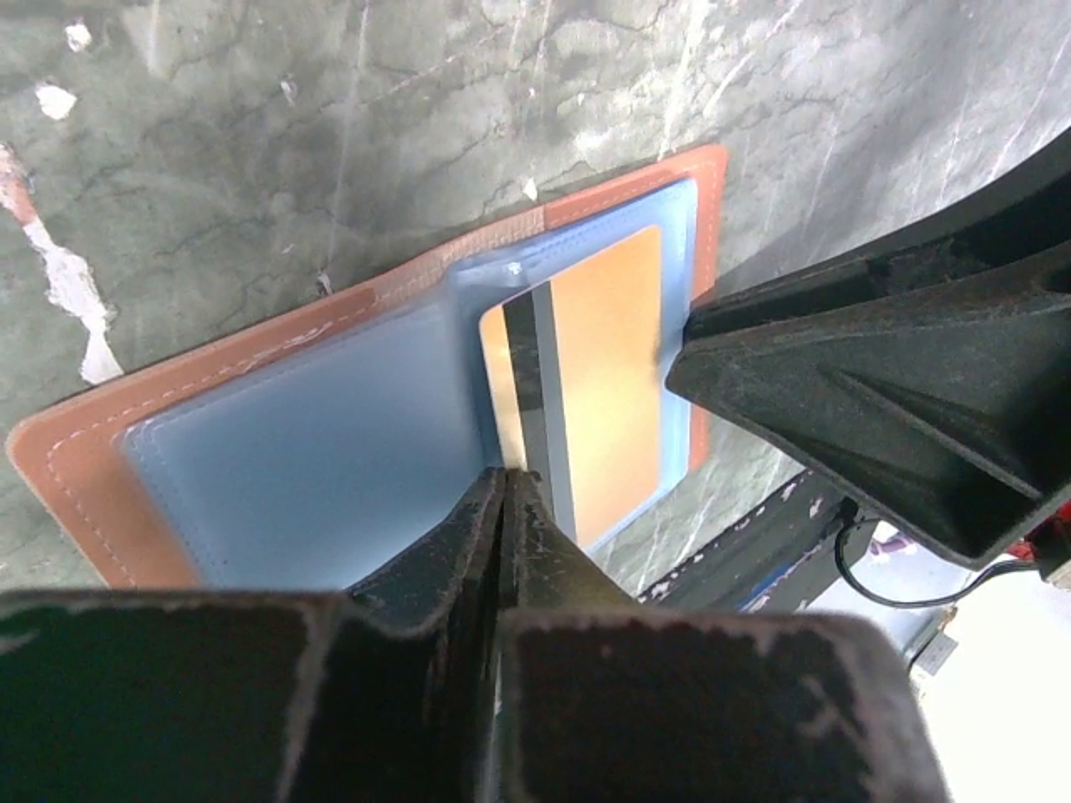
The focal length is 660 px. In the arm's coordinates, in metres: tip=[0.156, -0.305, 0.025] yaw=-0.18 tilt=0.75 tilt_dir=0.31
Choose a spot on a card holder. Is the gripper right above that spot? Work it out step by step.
Card holder: at (76, 477)
Going straight down, the gripper lands at: (488, 449)
Gap right in the picture ≈ -0.081 m
Gap up in the picture ≈ 0.030 m (as if seen from straight overhead; perspective puts the point's pixel below the landing spot)
Picture right, in the arm's axes = (cos(yaw), sin(yaw)) = (cos(-0.18), sin(-0.18)) = (0.984, -0.179)
Picture up, in the arm's axes = (-sin(yaw), cos(yaw)) = (0.179, 0.984)
Move = gap right × picture right + gap up × picture up = -0.081 × (0.984, -0.179) + 0.030 × (0.179, 0.984) = (-0.074, 0.044) m
Target = tip + move = (0.156, -0.305) + (-0.074, 0.044) = (0.082, -0.261) m
Distance to move = √((-0.074)² + 0.044²) = 0.086 m
Lined up (within 0.02 m)? 0.086 ≥ 0.02, so no
